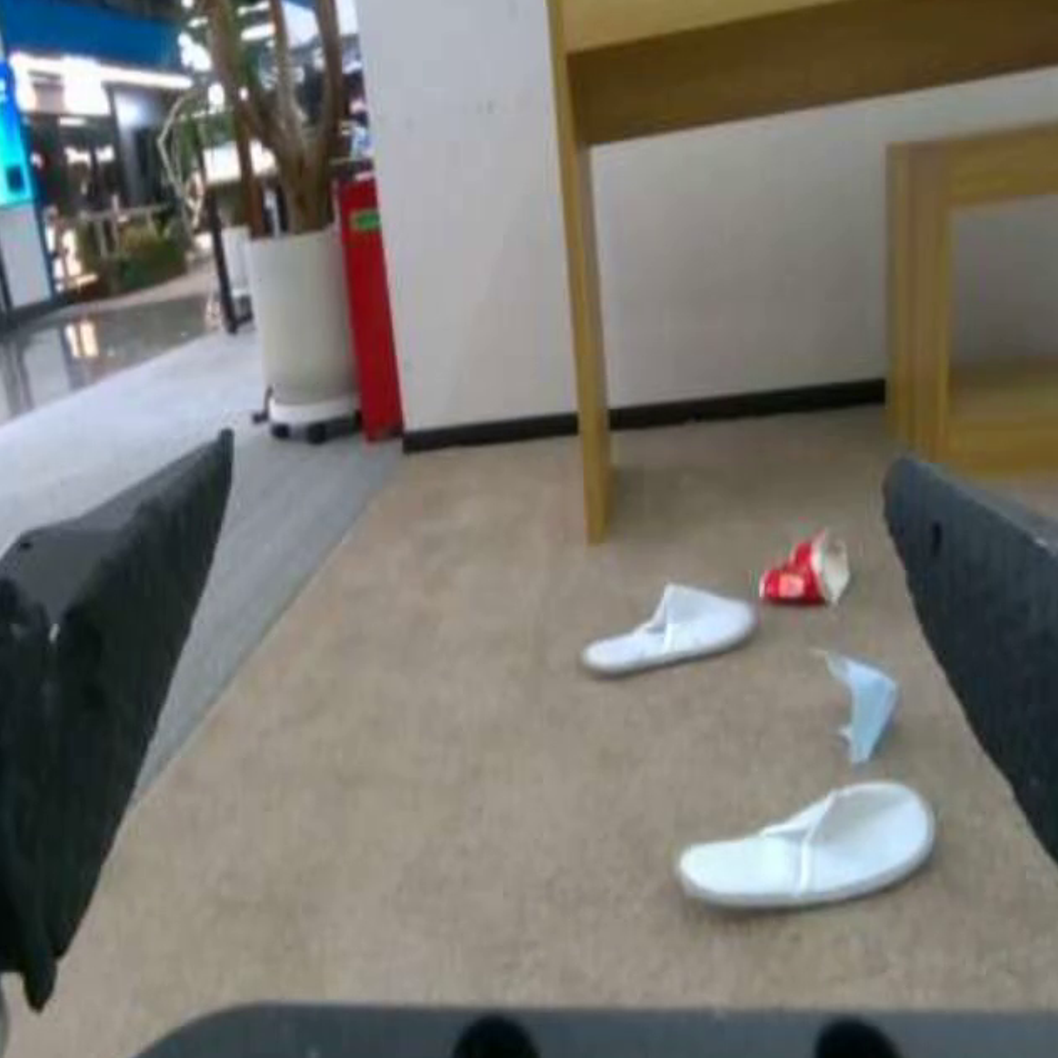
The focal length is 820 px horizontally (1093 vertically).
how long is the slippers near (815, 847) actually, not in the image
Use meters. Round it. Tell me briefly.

Tip to tip, the slippers near (815, 847) measures about 0.24 m.

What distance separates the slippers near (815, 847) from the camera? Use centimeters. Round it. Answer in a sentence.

From where the picture was taken, the slippers near (815, 847) is about 77 cm away.

